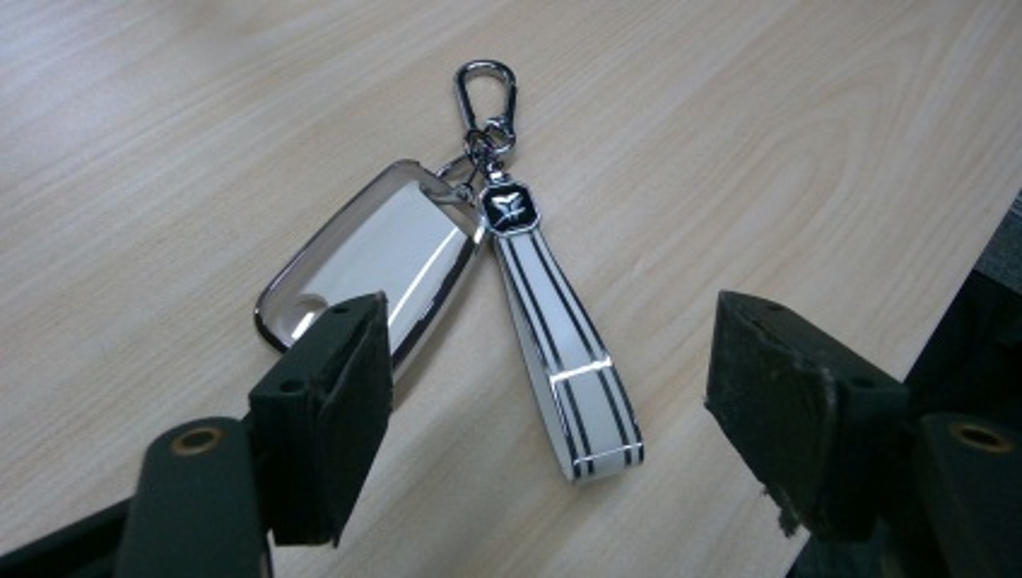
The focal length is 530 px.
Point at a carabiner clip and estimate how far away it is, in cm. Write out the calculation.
Pixel: (497, 128)
Opposite edges: (461, 108), (514, 108)
Size in pixels = 514 − 461 = 53 px
Real size ≈ 1.8 cm
Distance = focal length × real size ÷ size in pixels = 530 × 1.8 ÷ 53 = 18.0 cm
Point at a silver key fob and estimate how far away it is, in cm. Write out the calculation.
Pixel: (398, 242)
Opposite edges: (318, 234), (435, 318)
Size in pixels = √((435 − 318)² + (318 − 234)²) = 144 px
Real size ≈ 3.9 cm
Distance = focal length × real size ÷ size in pixels = 530 × 3.9 ÷ 144 = 14.4 cm
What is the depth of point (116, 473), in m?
0.124
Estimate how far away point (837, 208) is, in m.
0.176
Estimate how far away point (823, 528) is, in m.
0.070
